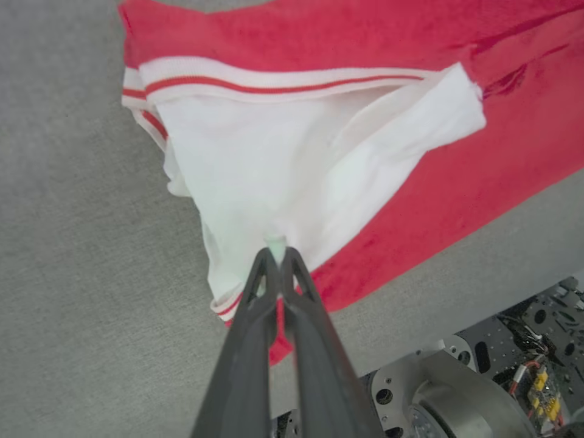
Q: Not the pixel distance, the real one: how far is the smooth white sleeve at pixel (283, 165) from the point at (235, 255), in inches? Number only.
A: 2.0
Q: How far away from the viewer does the smooth white sleeve at pixel (283, 165) sit, in inches? Number only.
A: 5.9
Q: How do the point at (567, 147) and the point at (235, 255) compare, which is closer to the camera?
A: point at (235, 255)
Q: Roughly how far is the point at (266, 75) from the point at (230, 154) in the actual scene, in inches? Number only.
A: 1.7
Q: How far into the scene is the point at (465, 73), counting from the camera, in inches? Number only.
A: 6.6
